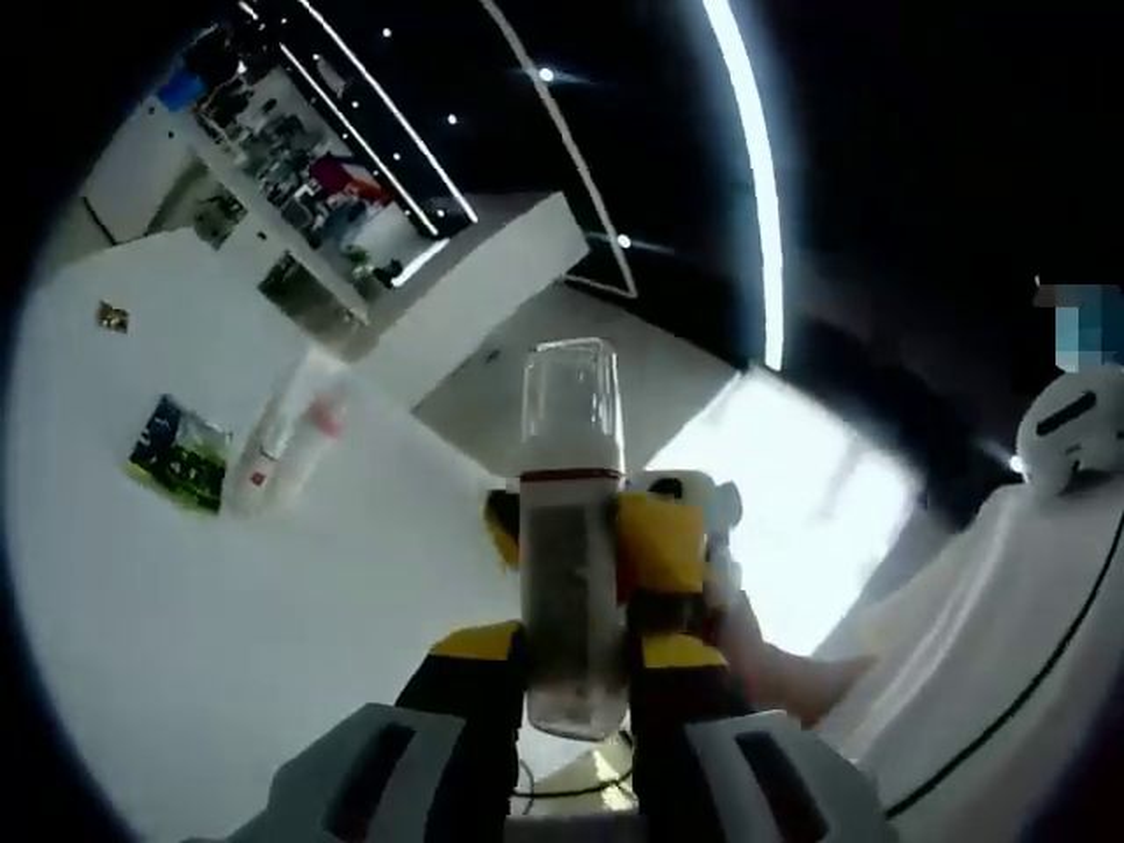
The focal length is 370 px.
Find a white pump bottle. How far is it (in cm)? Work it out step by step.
Pixel: (571, 527)
Opposite edges: (518, 540), (614, 538)
Span in pixels = √((614 − 518)² + (540 − 538)²) = 96 px
True span ≈ 2.6 cm
Depth = focal length × true span / span in pixels = 370 × 2.6 / 96 = 10.0 cm
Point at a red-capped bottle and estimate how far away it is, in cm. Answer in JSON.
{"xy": [322, 422], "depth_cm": 32.4}
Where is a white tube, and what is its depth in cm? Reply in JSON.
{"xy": [281, 448], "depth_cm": 28.1}
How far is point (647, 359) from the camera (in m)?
3.007
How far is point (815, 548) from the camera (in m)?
1.948
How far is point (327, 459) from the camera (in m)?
0.512
